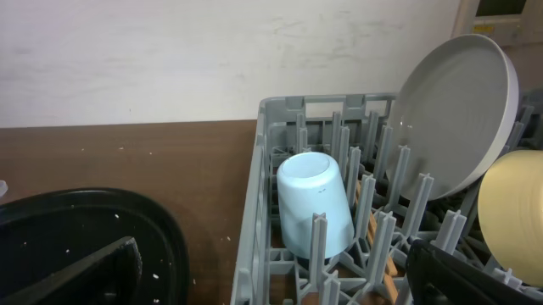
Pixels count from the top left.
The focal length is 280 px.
What distance separates pixel [496, 212] from the camera? Tell me briefly.
=> 226 mm, roughly.
Tell me the distance from the viewpoint to pixel [229, 169]. Answer in a sentence.
=> I'd say 458 mm.
Need the closer of pixel [337, 126] and pixel [150, 117] to the camera. Answer in a sentence.
=> Pixel [337, 126] is closer to the camera.
What depth does the camera see pixel [182, 286] at? Tell me briefly.
=> Close to 263 mm.
What distance is pixel [165, 219] from the camera at? Tell me briefly.
=> Depth: 330 mm.
Is distance camera to pixel [440, 91] smaller than 200 mm? Write 1 for yes and 0 for no.
=> 0
